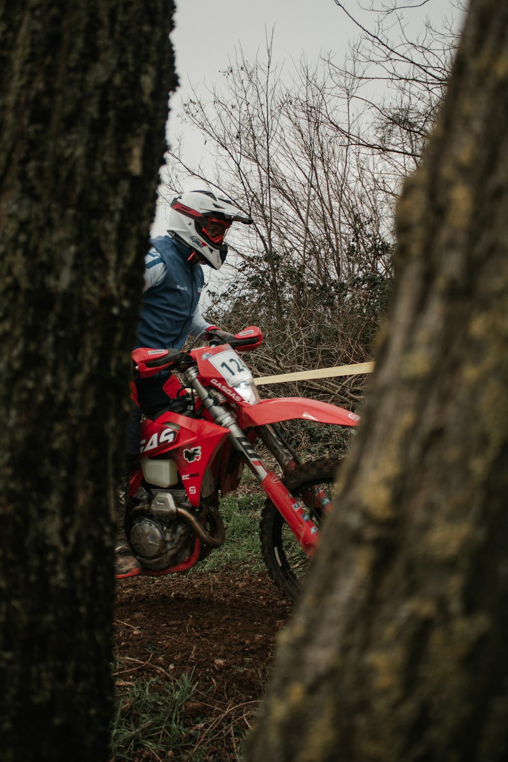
**Okay, the motocross rider versus the front fork: which one's closer to the camera?**
front fork

**Taking 5.1 metres as the threshold, is the white helmet beyond it from the camera? (yes/no)**
no

**How far into the scene is the red dirt bike at (222,461), counting from the camera? Measure in meters. No need to be exact.**
3.1

**Can you measure the front wheel at (281,534) to the white helmet at (204,223)? Measure in meters. No need to be exact.**
1.2

